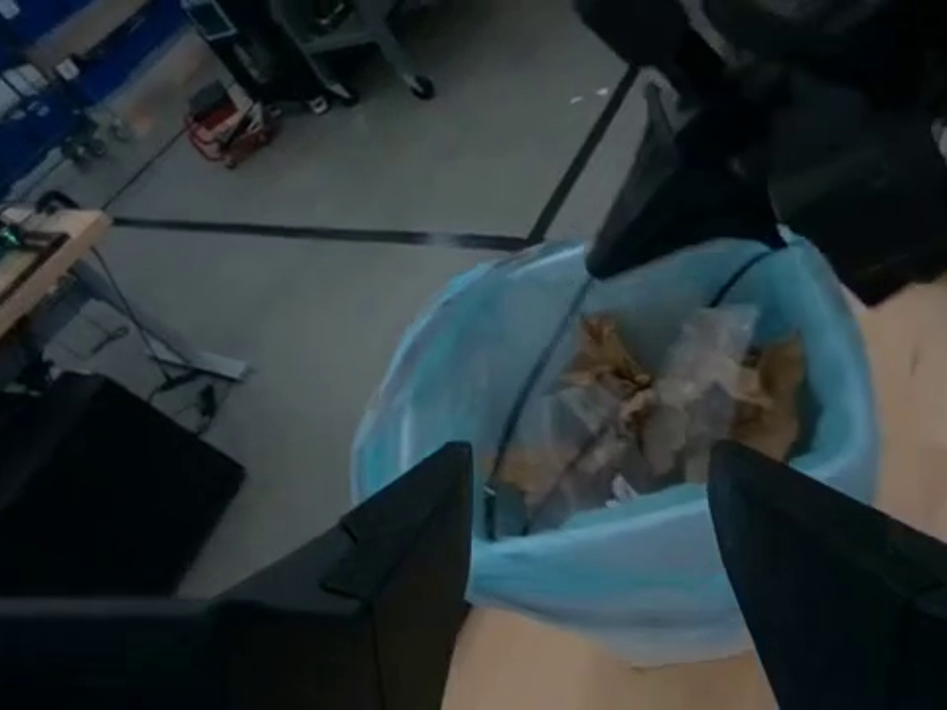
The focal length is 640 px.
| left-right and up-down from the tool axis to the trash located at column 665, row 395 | 5.8 centimeters right, then 8.3 centimeters down. |
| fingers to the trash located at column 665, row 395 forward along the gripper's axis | 22.9 centimeters. |
